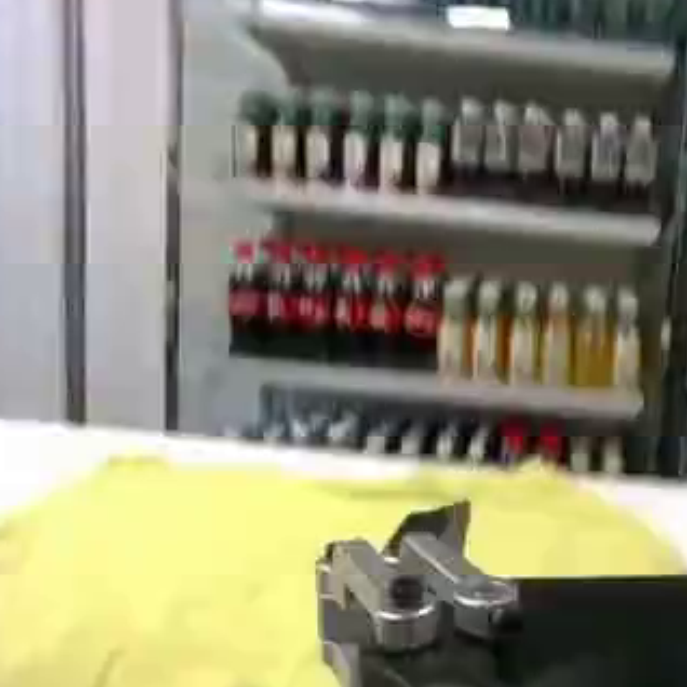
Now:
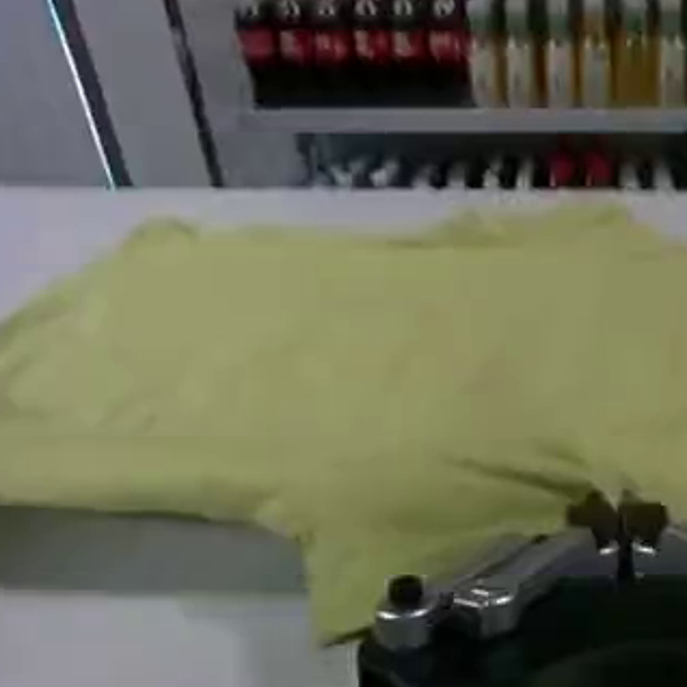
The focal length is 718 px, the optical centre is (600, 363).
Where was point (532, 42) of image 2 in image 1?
[500, 324]
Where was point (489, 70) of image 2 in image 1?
[456, 345]
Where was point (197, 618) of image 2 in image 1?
out of view
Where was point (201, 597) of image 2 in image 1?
out of view
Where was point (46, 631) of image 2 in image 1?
out of view
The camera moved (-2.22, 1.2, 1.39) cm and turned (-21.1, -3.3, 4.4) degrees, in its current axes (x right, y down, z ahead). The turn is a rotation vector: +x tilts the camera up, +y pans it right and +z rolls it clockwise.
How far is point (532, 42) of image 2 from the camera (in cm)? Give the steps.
In image 1: (500, 324)
Lens distortion: small
With the camera's turn undone = (500, 324) rotated by (21.1, 3.3, -4.4) degrees = (521, 49)
Disparity in x = 521 − 532 = -11 px
Pixels from centre = 521 − 600 = -79 px
Depth = (focal length × move right − pixels from centre × move ahead) / disparity = (718 × (-2.22) − (-79) × 1.39) / (-11) = (-1593.96 − (-109.81)) / (-11) = -1484.15 / (-11) = 134.9 cm
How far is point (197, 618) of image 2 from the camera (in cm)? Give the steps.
In image 1: out of view, so can't triangulate
Depth by eye ≈ 28.0 cm
